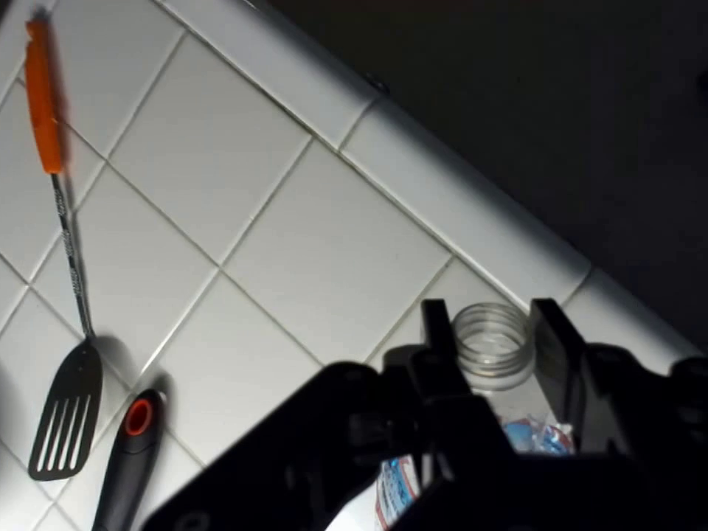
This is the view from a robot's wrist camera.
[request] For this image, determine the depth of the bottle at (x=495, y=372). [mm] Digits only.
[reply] 148
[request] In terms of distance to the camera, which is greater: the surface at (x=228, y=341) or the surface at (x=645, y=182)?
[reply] surface at (x=645, y=182)
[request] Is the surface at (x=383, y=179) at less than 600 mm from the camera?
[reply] yep
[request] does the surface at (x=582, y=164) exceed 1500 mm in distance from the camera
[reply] nope
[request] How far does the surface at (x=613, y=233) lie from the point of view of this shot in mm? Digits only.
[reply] 1023
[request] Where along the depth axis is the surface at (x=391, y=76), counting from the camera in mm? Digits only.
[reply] 1158
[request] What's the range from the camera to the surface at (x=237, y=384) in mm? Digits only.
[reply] 348
